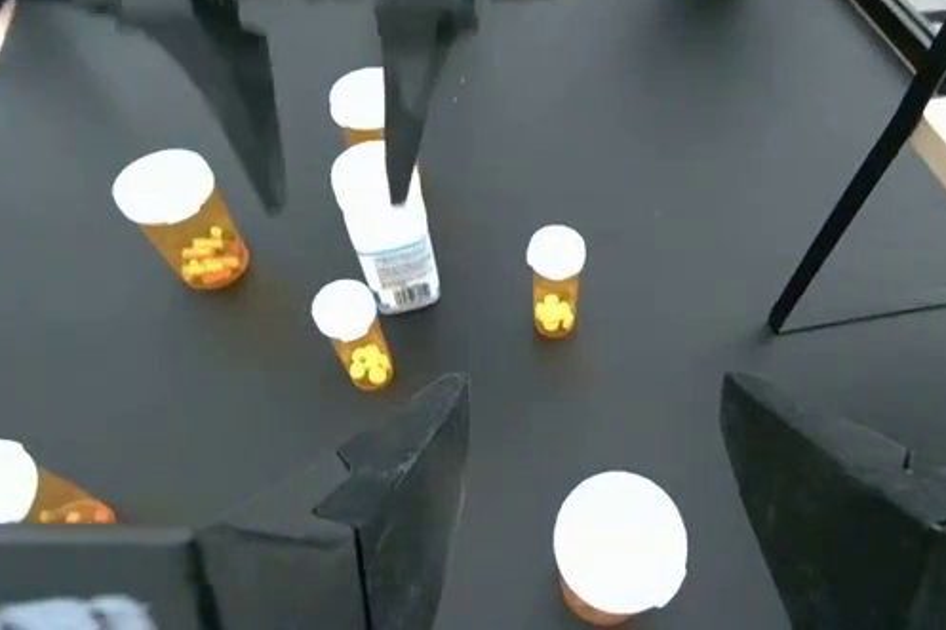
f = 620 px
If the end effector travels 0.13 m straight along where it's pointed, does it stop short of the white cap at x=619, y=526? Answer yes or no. no
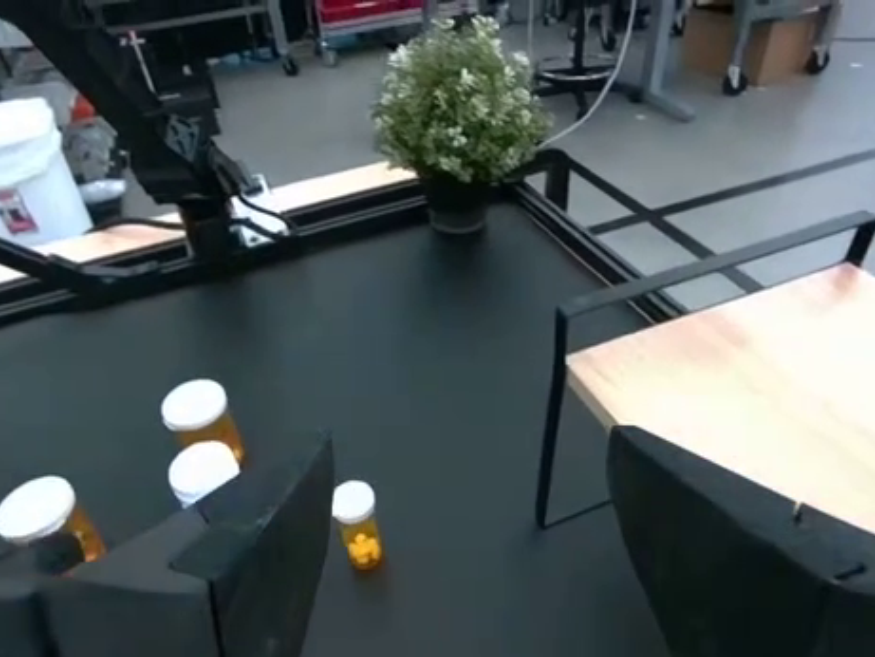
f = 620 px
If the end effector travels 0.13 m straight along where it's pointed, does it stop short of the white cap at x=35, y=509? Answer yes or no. yes
